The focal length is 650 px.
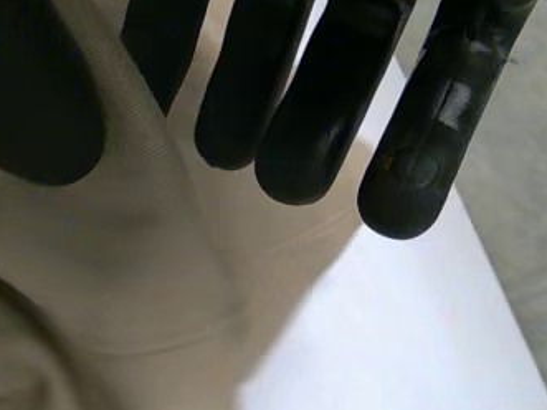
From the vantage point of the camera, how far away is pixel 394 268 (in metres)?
0.46

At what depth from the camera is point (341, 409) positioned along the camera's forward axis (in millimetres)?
314

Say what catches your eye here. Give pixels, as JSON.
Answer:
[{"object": "shorts", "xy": [9, 323]}]

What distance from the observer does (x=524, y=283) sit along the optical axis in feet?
2.00

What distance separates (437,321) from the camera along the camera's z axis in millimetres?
462

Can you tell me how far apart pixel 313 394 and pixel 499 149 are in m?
0.42

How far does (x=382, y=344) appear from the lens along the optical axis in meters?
0.38

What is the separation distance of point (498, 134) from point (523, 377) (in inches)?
9.35

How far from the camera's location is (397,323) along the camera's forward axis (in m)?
0.41

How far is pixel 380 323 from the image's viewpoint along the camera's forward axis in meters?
0.39

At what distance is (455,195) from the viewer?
657mm

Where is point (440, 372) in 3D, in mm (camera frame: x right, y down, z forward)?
(104, 106, 421)

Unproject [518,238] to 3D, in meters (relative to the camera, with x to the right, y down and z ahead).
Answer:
(0.222, 0.031, 0.622)

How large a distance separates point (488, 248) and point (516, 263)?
0.03 meters
